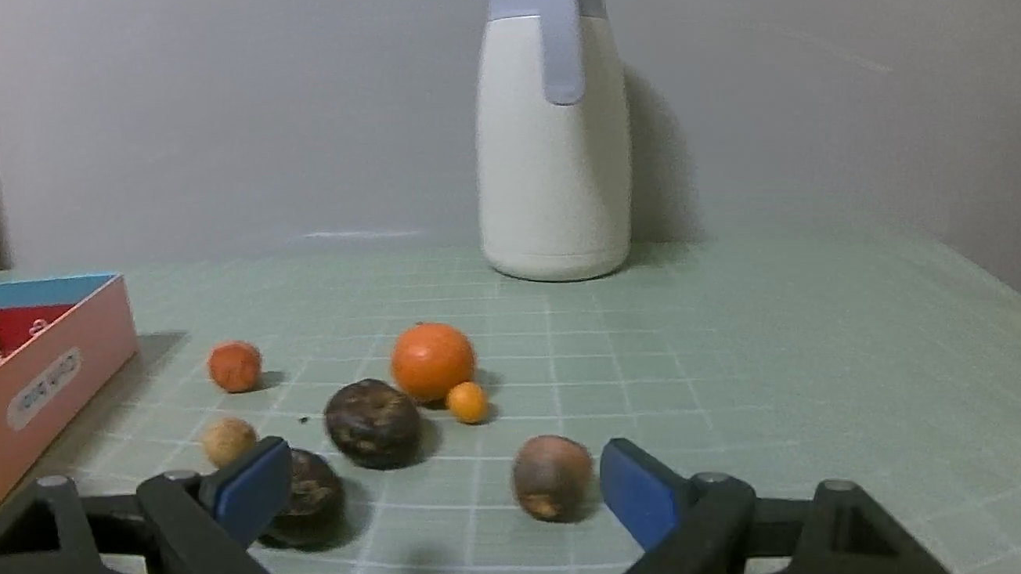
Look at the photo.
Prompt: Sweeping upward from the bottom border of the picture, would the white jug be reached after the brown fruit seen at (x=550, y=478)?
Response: Yes.

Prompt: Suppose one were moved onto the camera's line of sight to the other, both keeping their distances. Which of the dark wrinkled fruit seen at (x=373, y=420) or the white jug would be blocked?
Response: The white jug.

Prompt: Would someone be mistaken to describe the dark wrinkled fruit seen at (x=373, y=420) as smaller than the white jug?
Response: No.

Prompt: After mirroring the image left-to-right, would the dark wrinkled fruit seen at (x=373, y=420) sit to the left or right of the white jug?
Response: Right.

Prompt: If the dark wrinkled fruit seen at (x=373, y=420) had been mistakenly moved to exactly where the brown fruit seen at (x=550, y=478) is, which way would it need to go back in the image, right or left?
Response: Left.

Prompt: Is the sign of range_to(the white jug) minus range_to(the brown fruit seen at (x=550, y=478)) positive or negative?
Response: Positive.

